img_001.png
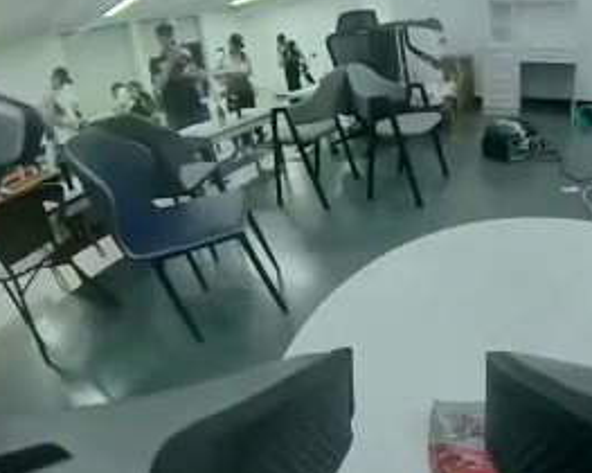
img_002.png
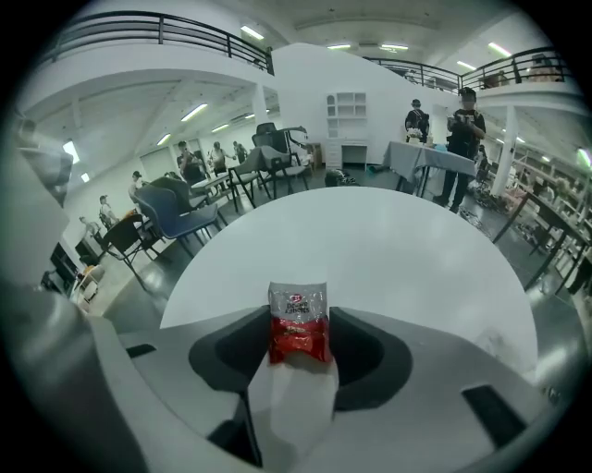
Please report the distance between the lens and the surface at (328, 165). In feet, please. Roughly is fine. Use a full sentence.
The camera's distance to the surface at (328, 165) comes out to 11 feet.
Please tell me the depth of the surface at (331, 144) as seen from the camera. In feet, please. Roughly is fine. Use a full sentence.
The camera is separated from the surface at (331, 144) by 10 feet.
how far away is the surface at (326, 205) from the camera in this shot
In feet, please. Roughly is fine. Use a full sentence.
The distance from the camera to the surface at (326, 205) is 1 foot.
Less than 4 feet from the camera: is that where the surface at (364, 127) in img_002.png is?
No
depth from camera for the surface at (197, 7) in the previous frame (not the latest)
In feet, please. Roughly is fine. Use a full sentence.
The surface at (197, 7) in the previous frame (not the latest) appears at a camera distance of 17 feet.
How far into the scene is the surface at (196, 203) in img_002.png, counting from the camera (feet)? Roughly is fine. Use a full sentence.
From the lens, the surface at (196, 203) in img_002.png is about 4 feet away.
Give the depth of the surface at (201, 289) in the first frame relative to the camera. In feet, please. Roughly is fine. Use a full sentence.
The camera depth at the surface at (201, 289) in the first frame is 6 feet.
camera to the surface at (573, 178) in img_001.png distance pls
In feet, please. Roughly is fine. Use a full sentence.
Judging by eye, the surface at (573, 178) in img_001.png is 5 feet from the camera.
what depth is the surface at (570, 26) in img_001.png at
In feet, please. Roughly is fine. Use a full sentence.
Looking through the camera, the surface at (570, 26) in img_001.png is about 8 feet away.
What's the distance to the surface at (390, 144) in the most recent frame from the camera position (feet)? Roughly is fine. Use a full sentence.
The surface at (390, 144) in the most recent frame has a depth from the camera of 4 feet.
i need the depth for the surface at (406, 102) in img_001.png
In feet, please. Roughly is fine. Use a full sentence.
From the lens, the surface at (406, 102) in img_001.png is about 7 feet away.
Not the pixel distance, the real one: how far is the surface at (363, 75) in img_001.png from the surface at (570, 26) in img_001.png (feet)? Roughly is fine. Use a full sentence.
The segment joining the surface at (363, 75) in img_001.png and the surface at (570, 26) in img_001.png has a length of 9 feet.
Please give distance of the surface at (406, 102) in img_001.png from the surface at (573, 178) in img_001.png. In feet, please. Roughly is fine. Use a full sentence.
In the real scene, the surface at (406, 102) in img_001.png and the surface at (573, 178) in img_001.png are separated by 4 feet, point to point.
